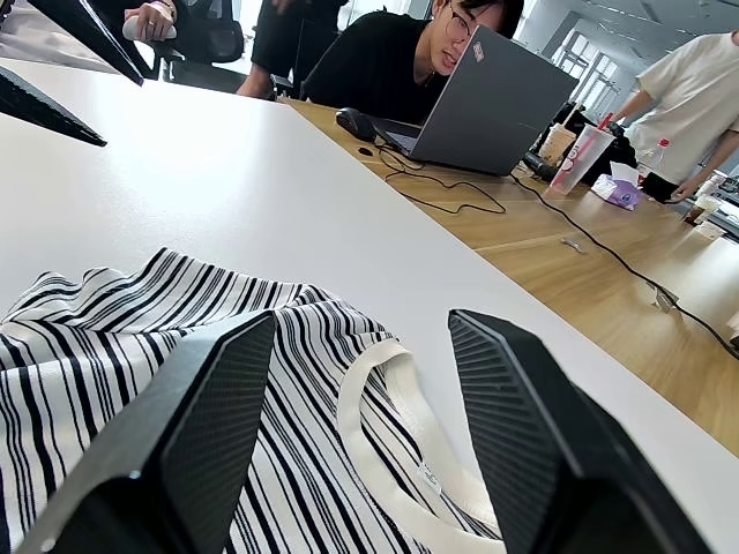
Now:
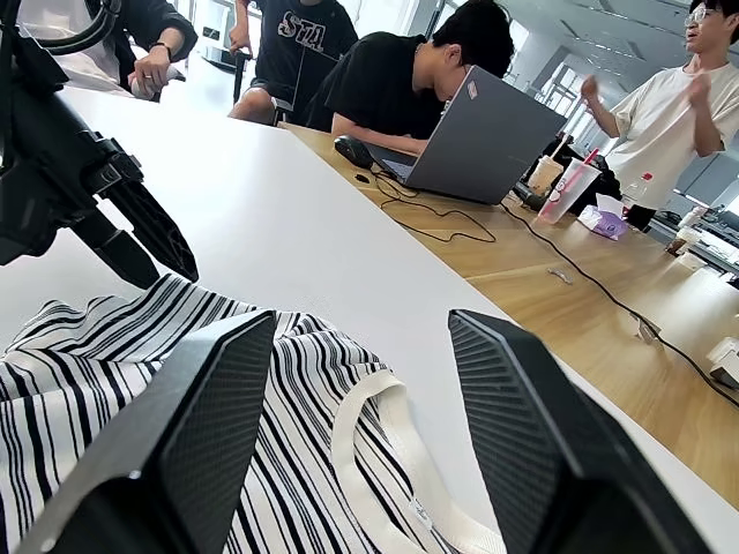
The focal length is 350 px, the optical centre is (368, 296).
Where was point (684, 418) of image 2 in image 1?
[703, 385]
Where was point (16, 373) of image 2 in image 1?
[11, 344]
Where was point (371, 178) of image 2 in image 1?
[374, 151]
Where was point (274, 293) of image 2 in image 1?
[275, 263]
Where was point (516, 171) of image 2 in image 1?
[526, 141]
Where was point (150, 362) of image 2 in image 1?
[149, 333]
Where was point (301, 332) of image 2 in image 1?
[304, 303]
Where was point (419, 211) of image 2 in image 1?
[426, 183]
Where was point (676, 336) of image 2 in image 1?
[694, 305]
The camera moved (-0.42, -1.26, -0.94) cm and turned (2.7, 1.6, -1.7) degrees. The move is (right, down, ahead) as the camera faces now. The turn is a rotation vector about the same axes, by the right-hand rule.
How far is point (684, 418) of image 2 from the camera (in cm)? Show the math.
In image 1: (703, 385)
Lens distortion: small
Corrected for the turn = (703, 385) rotated by (-2.7, -1.6, 1.7) degrees = (686, 410)
Disparity in y = 410 - 418 = -8 px, too small to triangulate
Depth ≈ 44.1 cm
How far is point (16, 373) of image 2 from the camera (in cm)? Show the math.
In image 1: (11, 344)
Lens distortion: small
Corrected for the turn = (11, 344) rotated by (-2.7, -1.6, 1.7) degrees = (-14, 351)
Disparity in x = -14 - 16 = -30 px
Pixels from centre = -14 - 368 = -382 px
Depth = (focal length × move right - pixels from centre × move ahead) / disparity = (350 × (-0.42) - (-382) × (-0.94)) / (-30) = (-147 - 359.08) / (-30) = -506.08 / (-30) = 16.9 cm
